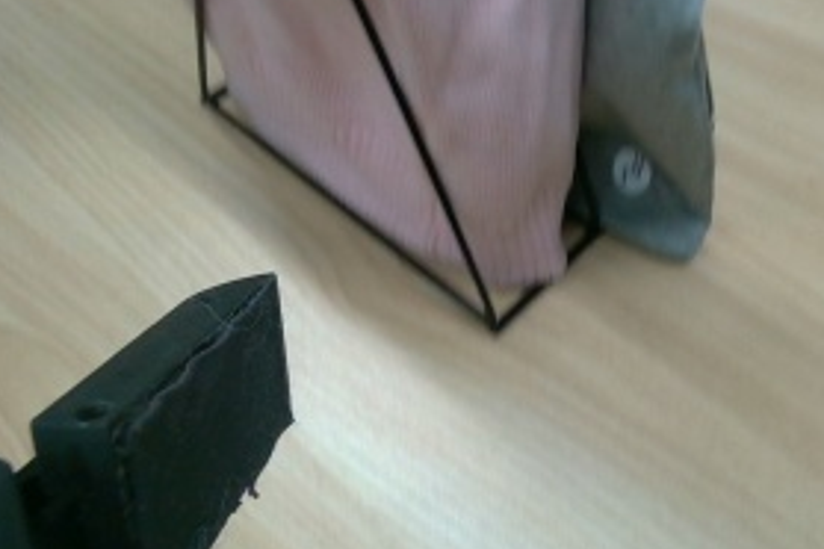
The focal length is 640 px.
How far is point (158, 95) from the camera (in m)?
0.309
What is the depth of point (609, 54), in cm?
19.5
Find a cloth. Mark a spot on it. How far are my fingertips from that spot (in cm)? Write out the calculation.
Where the fingertips would meet: at (563, 308), depth ≈ 11.2 cm
Cloth: at (645, 134), depth ≈ 21.7 cm
Ahead = object depth − fingertip depth = 21.7 − 11.2 = 10.5 cm
Right of the fingertips ≈ 3.6 cm
Down from the fingertips ≈ -5.1 cm
Straight-line distance = √(ahead² + right² + down²) = √(10.5² + 3.6² + (-5.1)²) = 12.2 cm
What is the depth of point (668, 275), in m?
0.258
